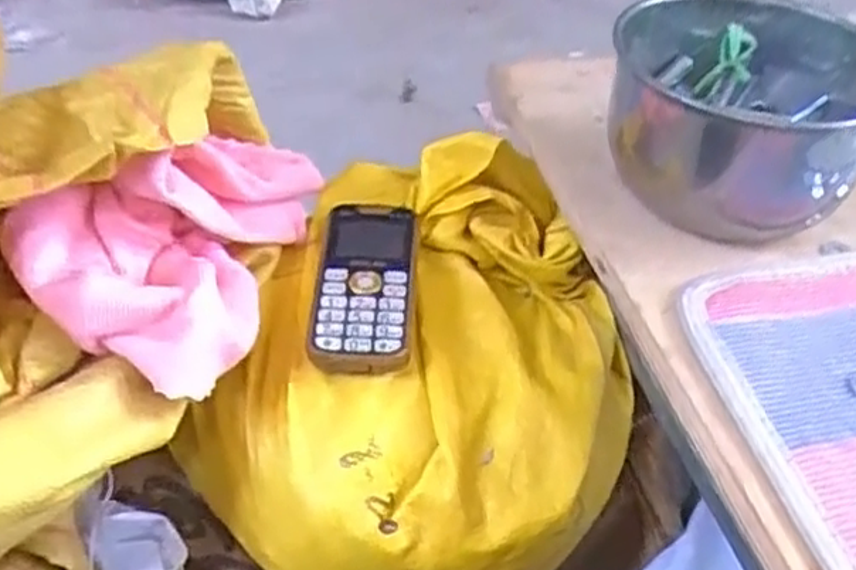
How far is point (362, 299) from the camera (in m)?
0.502
